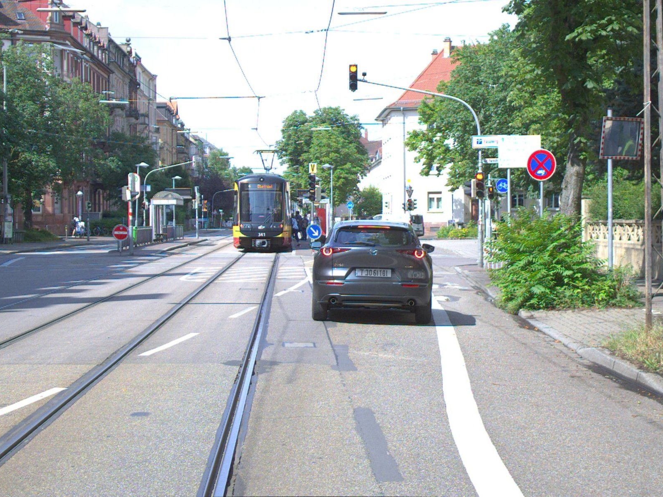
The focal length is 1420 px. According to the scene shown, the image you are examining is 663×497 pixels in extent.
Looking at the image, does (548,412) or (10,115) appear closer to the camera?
(548,412)

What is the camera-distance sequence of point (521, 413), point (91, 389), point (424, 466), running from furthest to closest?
point (91, 389)
point (521, 413)
point (424, 466)

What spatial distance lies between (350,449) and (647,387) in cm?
555

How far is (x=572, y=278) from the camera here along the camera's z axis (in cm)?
2485

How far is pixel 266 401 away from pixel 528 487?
399 cm

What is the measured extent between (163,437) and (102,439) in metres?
0.43

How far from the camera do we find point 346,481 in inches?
330

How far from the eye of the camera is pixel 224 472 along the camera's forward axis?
876 centimetres

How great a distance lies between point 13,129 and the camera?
75376 mm

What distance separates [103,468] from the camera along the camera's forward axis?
8.74 m

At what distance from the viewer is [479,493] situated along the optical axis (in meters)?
8.14

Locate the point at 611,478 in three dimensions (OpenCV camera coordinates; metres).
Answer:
(1.76, 1.44, 8.97)

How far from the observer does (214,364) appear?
15.0 metres

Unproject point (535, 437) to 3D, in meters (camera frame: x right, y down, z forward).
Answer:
(1.49, 1.37, 10.39)

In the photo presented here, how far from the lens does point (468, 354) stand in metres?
16.8

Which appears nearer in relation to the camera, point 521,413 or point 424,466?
point 424,466

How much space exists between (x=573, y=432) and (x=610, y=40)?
1596 cm

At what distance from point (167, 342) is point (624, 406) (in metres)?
6.73

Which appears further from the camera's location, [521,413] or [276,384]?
[276,384]

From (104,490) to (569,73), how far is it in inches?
717

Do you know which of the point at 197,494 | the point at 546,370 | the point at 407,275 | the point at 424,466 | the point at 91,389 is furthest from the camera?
the point at 407,275

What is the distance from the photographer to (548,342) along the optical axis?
1912 centimetres

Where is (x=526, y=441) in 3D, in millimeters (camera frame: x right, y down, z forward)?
(1390, 1371, 10153)
